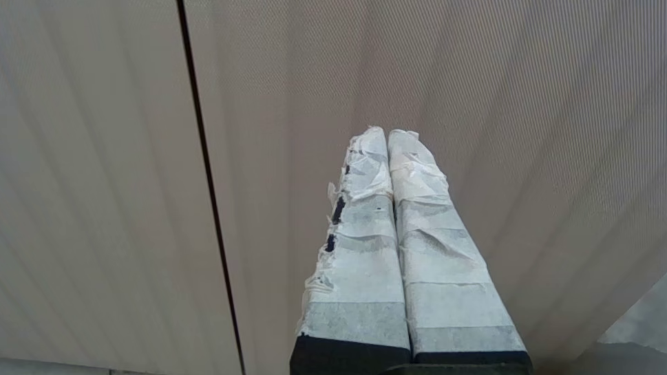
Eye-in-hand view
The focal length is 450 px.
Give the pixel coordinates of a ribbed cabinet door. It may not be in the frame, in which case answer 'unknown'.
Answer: x=459, y=56
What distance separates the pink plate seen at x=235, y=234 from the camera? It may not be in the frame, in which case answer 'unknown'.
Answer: unknown
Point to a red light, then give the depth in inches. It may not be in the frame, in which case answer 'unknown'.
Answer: unknown
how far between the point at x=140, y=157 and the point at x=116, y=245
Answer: 5.1 inches
